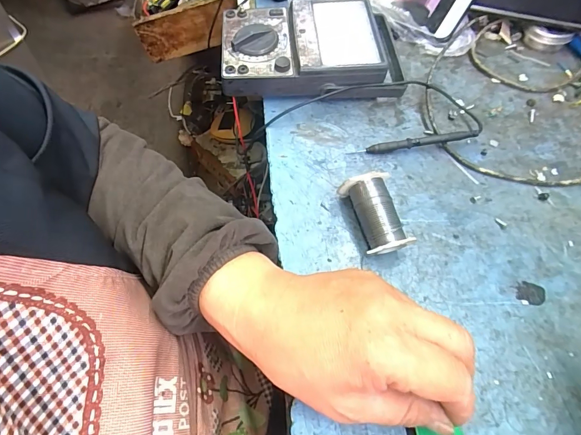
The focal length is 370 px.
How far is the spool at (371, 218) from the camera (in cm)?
30.3
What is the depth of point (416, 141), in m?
0.348
